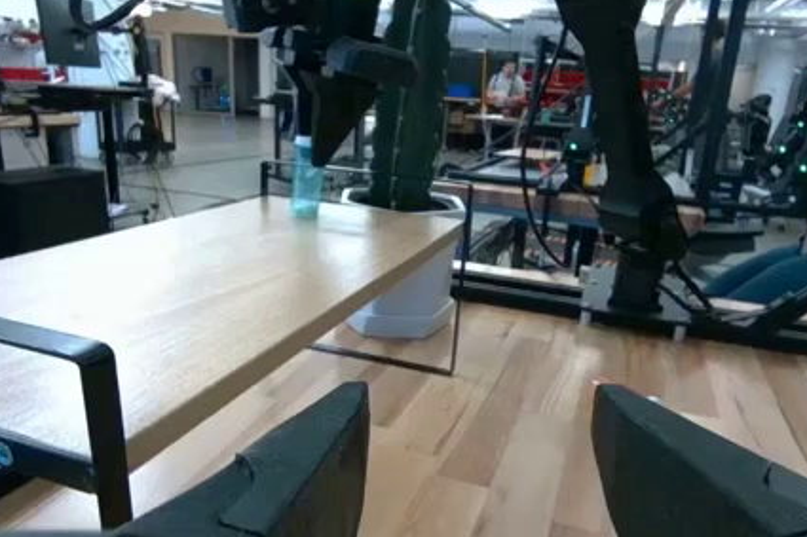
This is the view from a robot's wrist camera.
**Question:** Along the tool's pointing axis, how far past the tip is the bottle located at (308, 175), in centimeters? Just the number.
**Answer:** 39.9

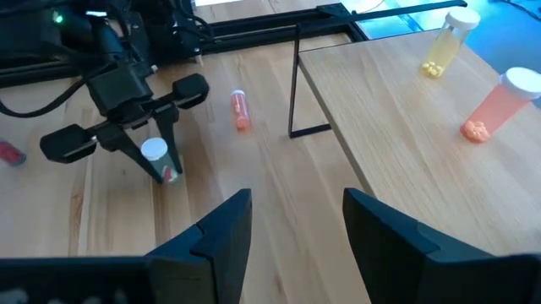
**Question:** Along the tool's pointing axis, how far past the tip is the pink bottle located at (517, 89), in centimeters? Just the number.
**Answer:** 9.6

